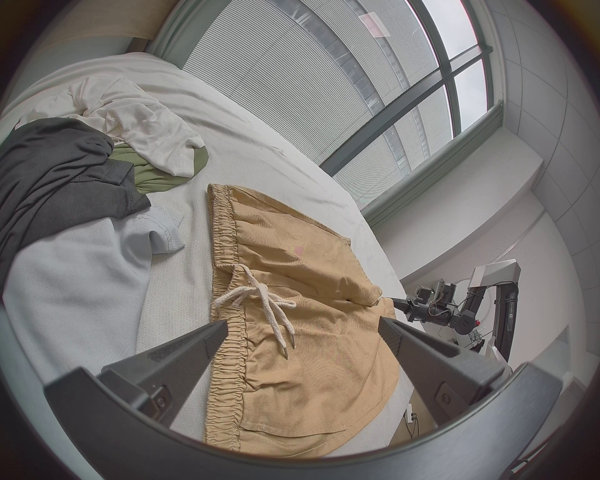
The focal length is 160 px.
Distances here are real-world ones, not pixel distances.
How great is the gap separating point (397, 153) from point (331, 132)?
720mm

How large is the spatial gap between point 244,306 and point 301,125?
132.0 centimetres

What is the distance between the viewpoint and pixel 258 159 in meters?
0.436

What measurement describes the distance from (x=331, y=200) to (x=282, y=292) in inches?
25.14

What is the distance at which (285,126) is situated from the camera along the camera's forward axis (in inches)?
41.38

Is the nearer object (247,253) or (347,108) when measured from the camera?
(247,253)

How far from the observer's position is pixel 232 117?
498 mm

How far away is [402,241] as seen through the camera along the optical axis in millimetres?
1793

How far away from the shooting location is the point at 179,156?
195 millimetres

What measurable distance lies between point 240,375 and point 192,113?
551mm

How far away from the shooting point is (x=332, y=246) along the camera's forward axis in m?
0.442

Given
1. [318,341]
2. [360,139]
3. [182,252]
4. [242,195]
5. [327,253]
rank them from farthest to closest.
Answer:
[360,139]
[327,253]
[242,195]
[318,341]
[182,252]

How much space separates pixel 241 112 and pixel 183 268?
2.716 feet

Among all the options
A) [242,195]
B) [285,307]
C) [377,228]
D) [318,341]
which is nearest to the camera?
[285,307]

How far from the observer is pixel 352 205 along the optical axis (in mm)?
1243

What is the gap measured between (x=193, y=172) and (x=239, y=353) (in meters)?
0.259

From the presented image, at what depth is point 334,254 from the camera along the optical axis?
41.7 cm

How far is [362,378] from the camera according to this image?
226 mm

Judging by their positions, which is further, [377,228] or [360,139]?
[377,228]

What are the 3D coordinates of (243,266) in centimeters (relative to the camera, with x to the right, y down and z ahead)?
(-6.2, 2.8, 17.0)

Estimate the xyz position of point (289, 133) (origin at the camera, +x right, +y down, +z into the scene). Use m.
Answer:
(-0.079, -0.825, 1.108)

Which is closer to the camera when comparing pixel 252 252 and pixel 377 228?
pixel 252 252

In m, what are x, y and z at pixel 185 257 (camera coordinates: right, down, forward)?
(-0.128, 0.020, 0.158)
